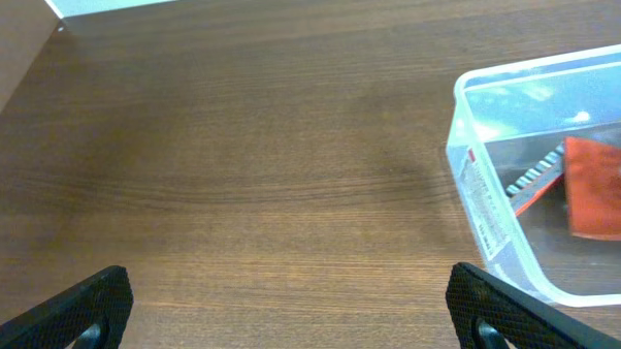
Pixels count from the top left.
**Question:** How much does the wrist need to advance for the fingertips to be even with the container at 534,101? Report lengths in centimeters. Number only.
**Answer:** 23.0

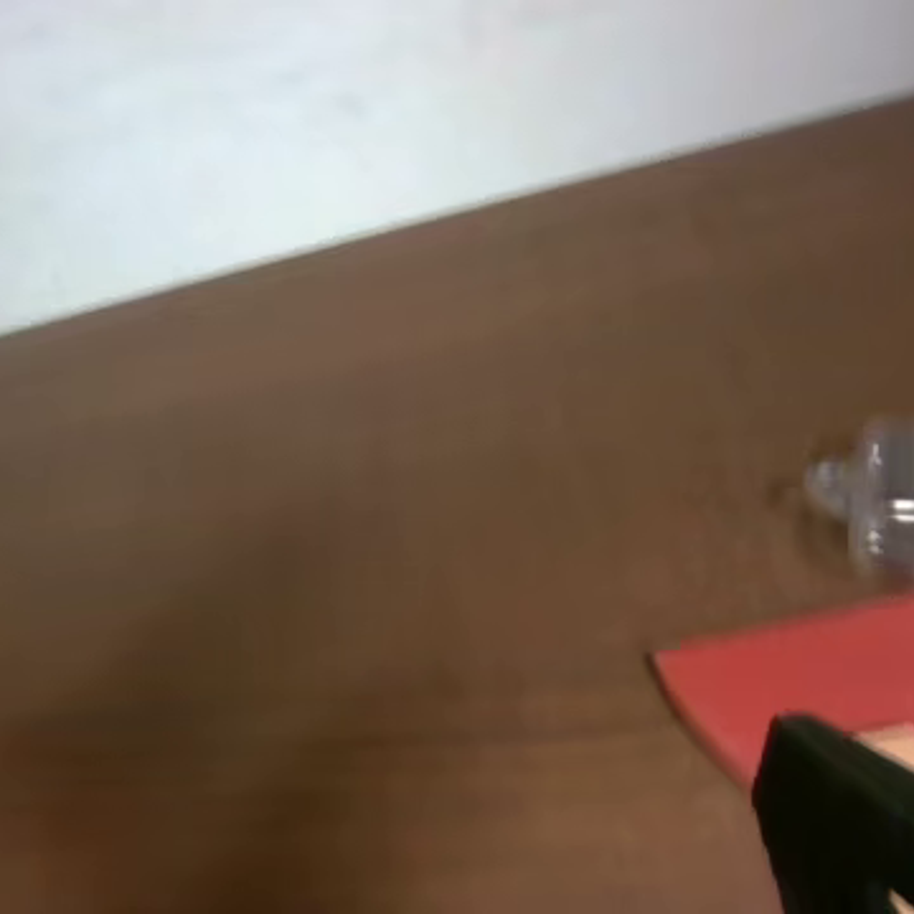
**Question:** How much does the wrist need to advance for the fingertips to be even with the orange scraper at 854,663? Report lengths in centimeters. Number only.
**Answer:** 15.4

